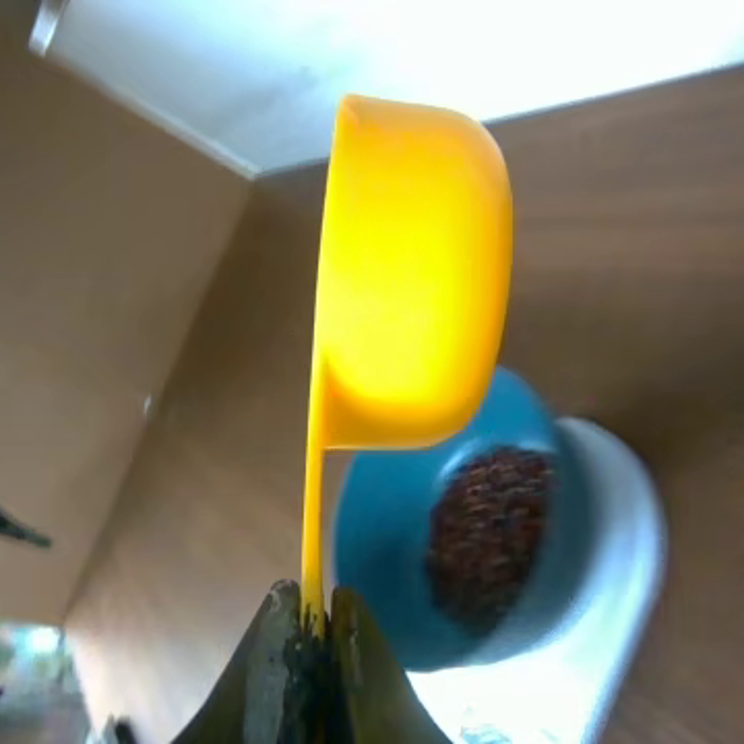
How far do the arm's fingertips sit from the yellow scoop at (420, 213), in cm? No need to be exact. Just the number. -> 6
